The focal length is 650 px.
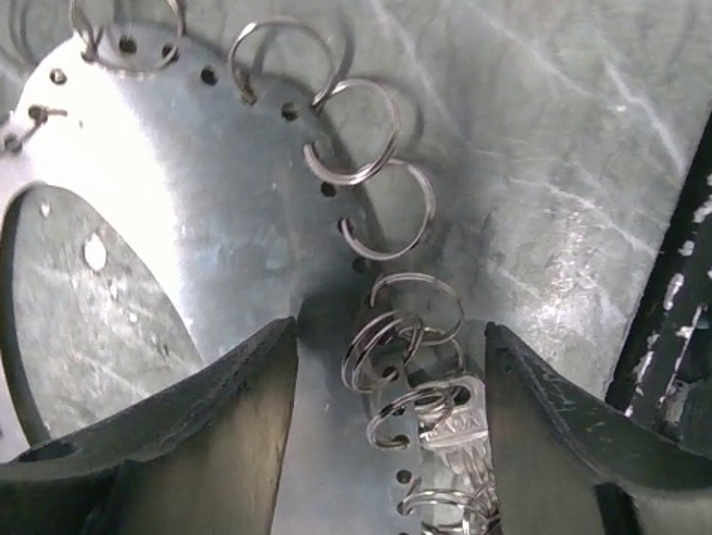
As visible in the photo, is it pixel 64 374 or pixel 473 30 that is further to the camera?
pixel 64 374

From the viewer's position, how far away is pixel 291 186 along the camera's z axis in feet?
0.507

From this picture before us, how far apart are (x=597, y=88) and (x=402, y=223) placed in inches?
2.16

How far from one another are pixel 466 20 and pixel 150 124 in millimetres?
77

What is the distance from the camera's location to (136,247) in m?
0.163

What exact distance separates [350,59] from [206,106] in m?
0.035

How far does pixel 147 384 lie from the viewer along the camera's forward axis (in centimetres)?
17.3

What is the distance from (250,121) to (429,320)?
2.53 inches

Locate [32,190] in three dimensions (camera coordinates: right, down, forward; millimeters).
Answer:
(-77, -18, 161)

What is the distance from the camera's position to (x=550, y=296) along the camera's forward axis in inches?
6.16

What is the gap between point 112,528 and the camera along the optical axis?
6.0cm

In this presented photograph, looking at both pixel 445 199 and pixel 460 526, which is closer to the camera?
pixel 445 199

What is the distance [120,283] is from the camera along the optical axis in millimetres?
165

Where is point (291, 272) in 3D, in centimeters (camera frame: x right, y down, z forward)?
(-1.5, 0.1, 16.1)

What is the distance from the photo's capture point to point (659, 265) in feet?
0.498

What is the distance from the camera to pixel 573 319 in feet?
0.517

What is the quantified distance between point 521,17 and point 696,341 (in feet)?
0.297

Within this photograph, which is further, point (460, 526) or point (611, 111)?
point (460, 526)

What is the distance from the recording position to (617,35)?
5.46 inches

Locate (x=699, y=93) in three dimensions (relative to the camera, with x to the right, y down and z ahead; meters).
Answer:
(0.079, -0.040, 0.140)

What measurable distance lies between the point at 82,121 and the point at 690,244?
14.7 cm
